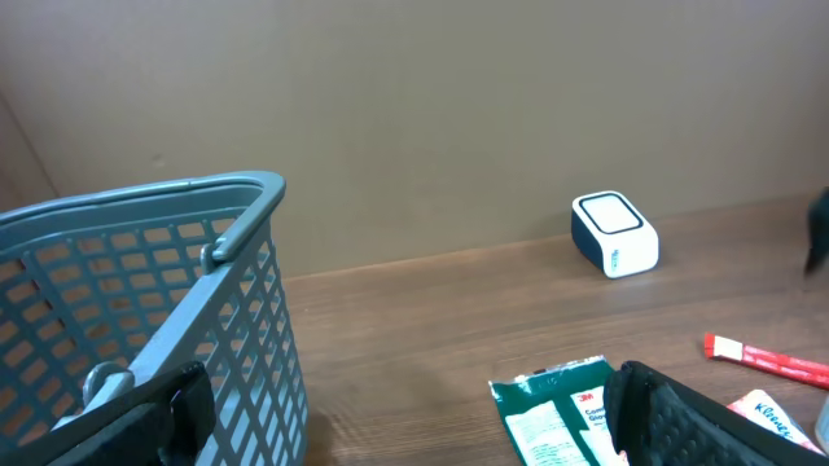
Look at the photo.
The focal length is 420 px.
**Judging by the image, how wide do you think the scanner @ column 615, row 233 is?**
Around 103mm.

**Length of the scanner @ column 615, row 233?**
Around 149mm.

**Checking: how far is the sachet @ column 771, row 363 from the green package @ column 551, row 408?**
Around 239mm.

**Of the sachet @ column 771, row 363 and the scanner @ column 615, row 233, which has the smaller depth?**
The sachet.

